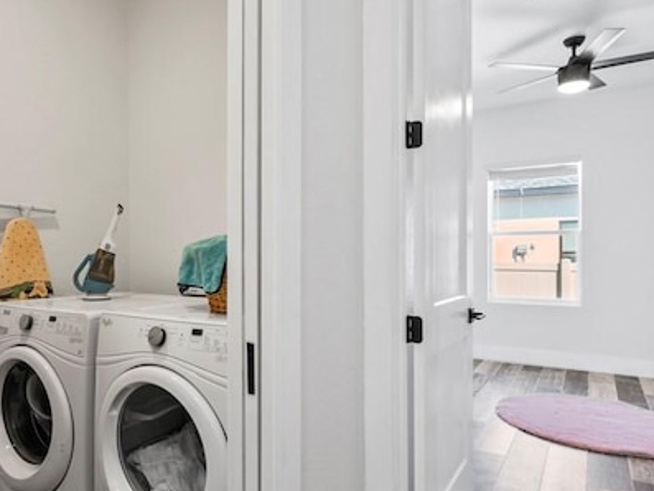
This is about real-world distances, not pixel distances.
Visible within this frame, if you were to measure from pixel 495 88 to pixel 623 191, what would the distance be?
150 cm

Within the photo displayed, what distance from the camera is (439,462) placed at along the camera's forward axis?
1.62m

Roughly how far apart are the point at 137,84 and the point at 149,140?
1.12 feet

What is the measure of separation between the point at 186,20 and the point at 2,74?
96 cm

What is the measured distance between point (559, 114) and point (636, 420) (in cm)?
285

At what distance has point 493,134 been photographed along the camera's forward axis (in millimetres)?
5224

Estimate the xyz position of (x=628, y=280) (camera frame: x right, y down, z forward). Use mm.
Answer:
(2681, 322, 4745)

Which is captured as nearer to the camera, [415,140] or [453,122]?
[415,140]

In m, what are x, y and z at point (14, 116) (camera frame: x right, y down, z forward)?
(-1.46, -0.61, 2.05)

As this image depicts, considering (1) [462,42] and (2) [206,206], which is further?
(2) [206,206]

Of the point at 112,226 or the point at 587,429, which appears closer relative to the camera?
the point at 112,226

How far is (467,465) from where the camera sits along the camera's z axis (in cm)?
204

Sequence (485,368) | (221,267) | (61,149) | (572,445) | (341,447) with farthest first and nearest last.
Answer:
1. (485,368)
2. (572,445)
3. (61,149)
4. (221,267)
5. (341,447)

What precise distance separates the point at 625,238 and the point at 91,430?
4796mm

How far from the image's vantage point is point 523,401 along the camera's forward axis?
3759mm

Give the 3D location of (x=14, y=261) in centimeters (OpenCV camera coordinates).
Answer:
(-140, 7, 195)

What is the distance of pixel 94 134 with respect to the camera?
2.43m

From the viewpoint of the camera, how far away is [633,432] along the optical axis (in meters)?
3.19

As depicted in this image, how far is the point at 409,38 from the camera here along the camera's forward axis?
57.4 inches

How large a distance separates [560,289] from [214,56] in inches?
166

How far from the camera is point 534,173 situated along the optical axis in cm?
516

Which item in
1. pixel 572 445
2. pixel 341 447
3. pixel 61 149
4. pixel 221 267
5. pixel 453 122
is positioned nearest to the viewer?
pixel 341 447

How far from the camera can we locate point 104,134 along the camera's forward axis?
2491mm
